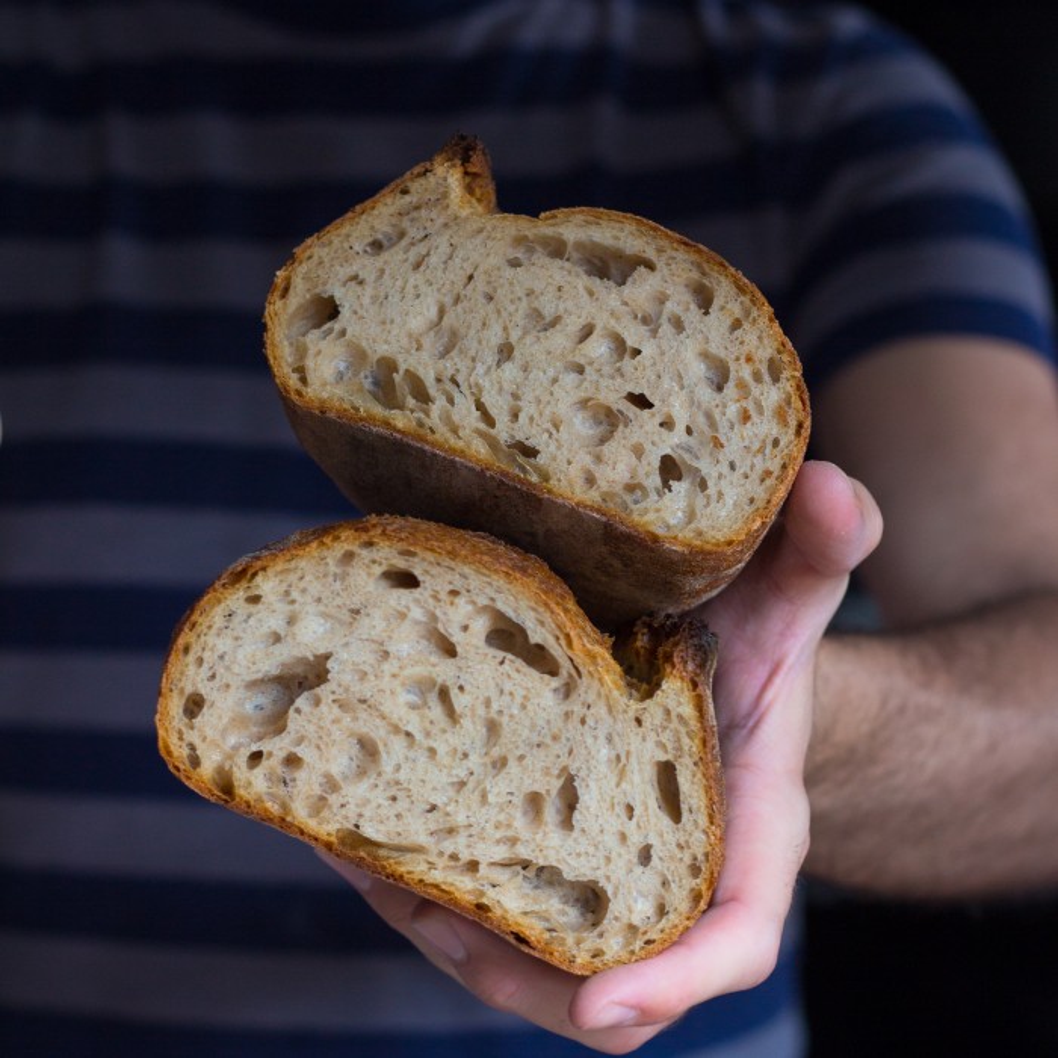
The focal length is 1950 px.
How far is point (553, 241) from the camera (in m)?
0.50
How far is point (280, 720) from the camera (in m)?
0.49
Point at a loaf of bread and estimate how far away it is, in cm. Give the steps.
Pixel: (457, 735)
Endpoints: (189, 612), (720, 848)
Span in the image = √((720 - 189)² + (848 - 612)²) = 581 px
Actual span ≈ 14.5 cm
Depth = focal length × actual span / span in the image = 1950 × 14.5 / 581 = 48.7 cm
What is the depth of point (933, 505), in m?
0.70
